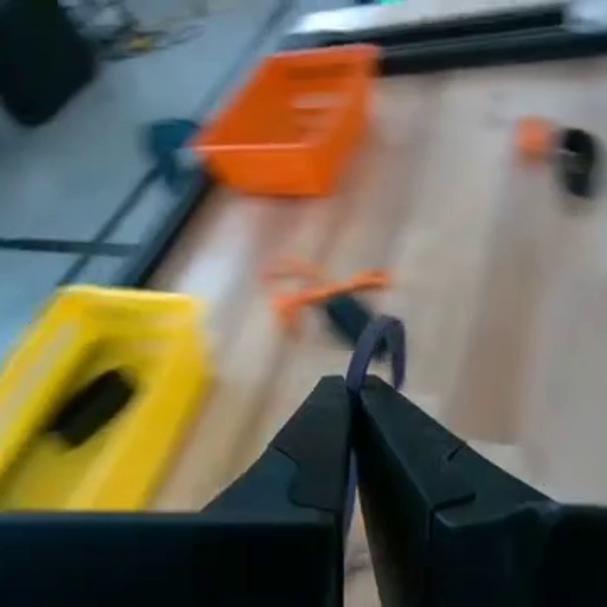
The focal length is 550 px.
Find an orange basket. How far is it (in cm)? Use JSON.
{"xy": [260, 128], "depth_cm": 50.9}
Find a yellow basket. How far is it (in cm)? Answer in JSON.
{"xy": [2, 466], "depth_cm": 31.7}
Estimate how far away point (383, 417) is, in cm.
8.5
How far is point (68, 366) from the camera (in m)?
0.354
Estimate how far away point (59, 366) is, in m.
0.349
